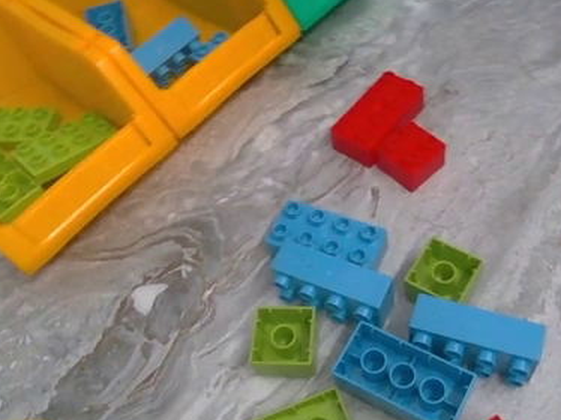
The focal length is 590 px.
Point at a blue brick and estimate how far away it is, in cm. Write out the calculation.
Position in the image: (393, 375)
Opposite edges: (344, 350), (460, 408)
Apparent size = √((460 − 344)² + (408 − 350)²) = 130 px
Actual size ≈ 6.3 cm
Depth = focal length × actual size ÷ apparent size = 590 × 6.3 ÷ 130 = 28.6 cm
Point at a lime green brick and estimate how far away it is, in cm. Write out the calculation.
Position in the image: (284, 330)
Opposite edges: (283, 306), (283, 375)
Apparent size = 375 − 306 = 69 px
Actual size ≈ 3.6 cm
Depth = focal length × actual size ÷ apparent size = 590 × 3.6 ÷ 69 = 30.8 cm
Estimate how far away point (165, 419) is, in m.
0.31
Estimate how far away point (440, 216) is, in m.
0.36
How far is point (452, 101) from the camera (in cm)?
40.6
